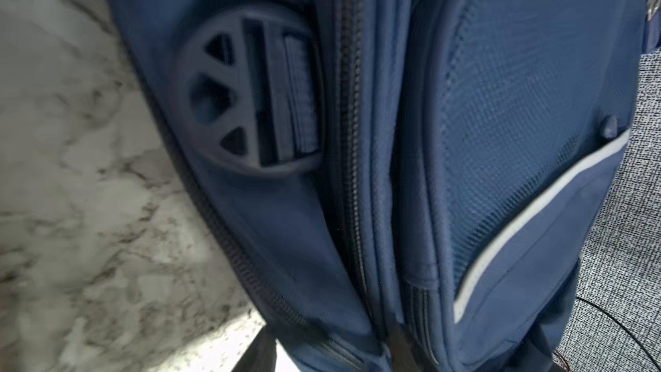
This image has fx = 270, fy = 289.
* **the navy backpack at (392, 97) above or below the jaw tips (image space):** above
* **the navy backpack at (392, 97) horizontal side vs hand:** right
